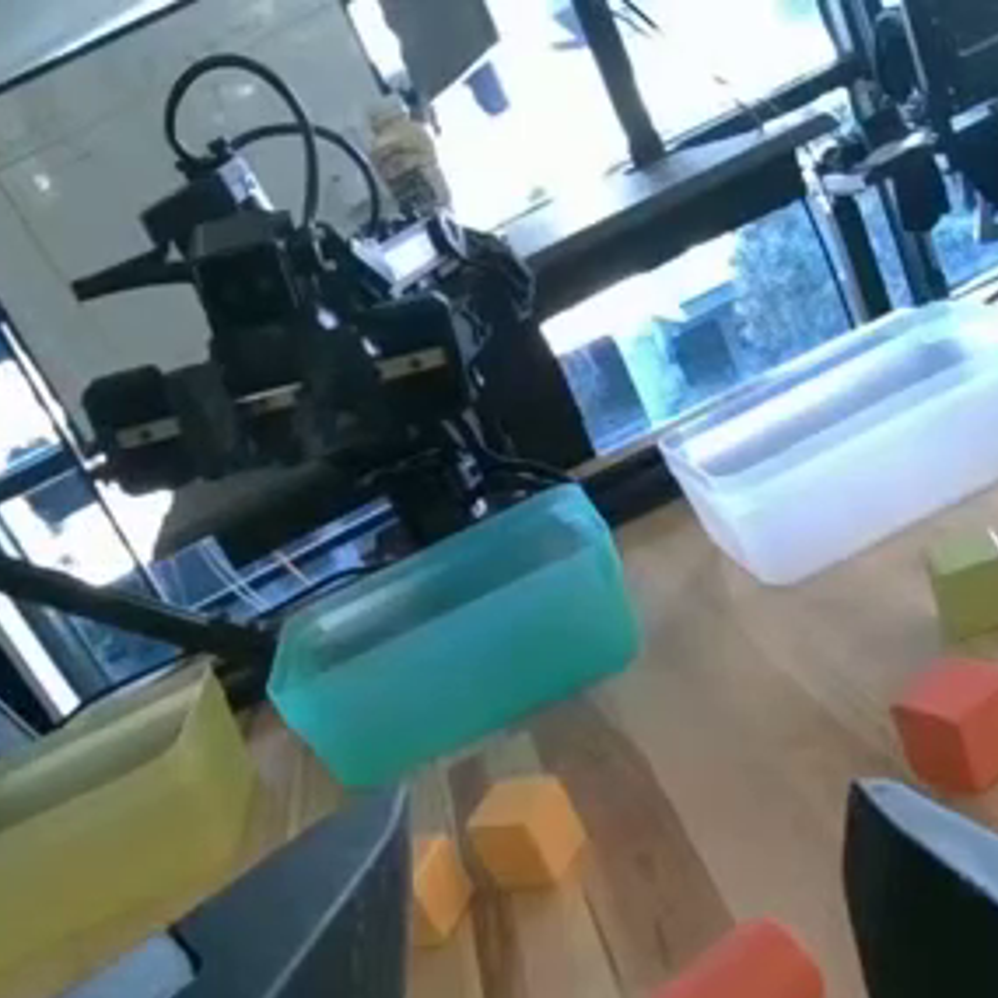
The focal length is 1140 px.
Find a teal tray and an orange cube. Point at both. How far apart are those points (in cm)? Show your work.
Teal tray: pixel (467, 635), depth ≈ 55.0 cm
Orange cube: pixel (523, 828), depth ≈ 42.7 cm
Gap in the image plane ≈ 7.7 cm
Depth gap = 55.0 - 42.7 = 12.3 cm
Total distance = √(gap in the image plane² + depth gap²) = √(7.7² + 12.3²) = 14.5 cm
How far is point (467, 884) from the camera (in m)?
0.448
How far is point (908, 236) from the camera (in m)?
3.109
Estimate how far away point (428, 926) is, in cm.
43.2
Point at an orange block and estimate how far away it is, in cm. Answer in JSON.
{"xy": [740, 996], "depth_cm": 30.8}
